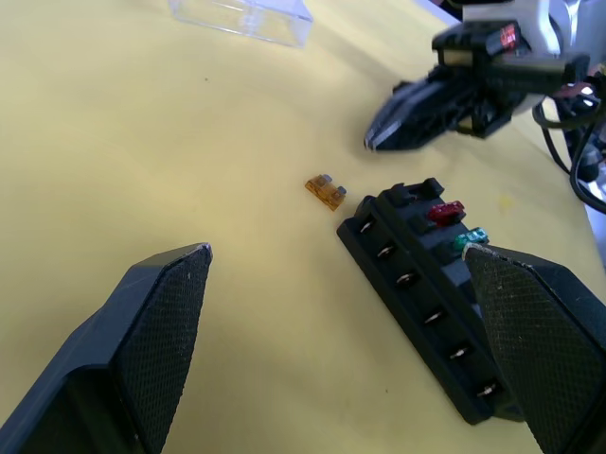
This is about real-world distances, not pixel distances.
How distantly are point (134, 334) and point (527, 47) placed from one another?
8.77 inches

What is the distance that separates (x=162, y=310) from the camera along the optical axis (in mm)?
70

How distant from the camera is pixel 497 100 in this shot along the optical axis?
0.199 metres

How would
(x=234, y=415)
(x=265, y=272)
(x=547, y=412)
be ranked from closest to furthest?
(x=547, y=412) → (x=234, y=415) → (x=265, y=272)

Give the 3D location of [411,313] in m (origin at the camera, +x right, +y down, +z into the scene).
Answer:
(0.042, 0.034, 0.144)

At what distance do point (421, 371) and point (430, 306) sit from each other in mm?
24

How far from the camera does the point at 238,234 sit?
140 millimetres

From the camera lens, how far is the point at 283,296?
0.434 feet

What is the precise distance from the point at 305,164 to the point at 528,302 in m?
0.126

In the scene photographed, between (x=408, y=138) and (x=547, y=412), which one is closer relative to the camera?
(x=547, y=412)

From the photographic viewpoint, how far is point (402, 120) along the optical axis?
191mm

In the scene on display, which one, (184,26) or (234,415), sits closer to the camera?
(234,415)

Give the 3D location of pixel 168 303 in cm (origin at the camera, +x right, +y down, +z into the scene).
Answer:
(-2.6, 1.5, 7.3)

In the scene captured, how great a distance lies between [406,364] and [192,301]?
0.090 meters

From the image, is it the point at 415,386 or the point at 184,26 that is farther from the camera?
the point at 184,26

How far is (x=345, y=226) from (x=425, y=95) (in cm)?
8.9

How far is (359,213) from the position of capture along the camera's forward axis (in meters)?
0.164

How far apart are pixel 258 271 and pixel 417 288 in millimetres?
62

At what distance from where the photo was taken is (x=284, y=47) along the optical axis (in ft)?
0.819

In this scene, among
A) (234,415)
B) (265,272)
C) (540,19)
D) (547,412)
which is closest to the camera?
(547,412)

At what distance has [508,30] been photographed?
18.8 cm

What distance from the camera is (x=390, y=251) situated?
0.152 meters

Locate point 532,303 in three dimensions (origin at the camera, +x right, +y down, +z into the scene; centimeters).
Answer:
(4.6, 1.5, 7.3)
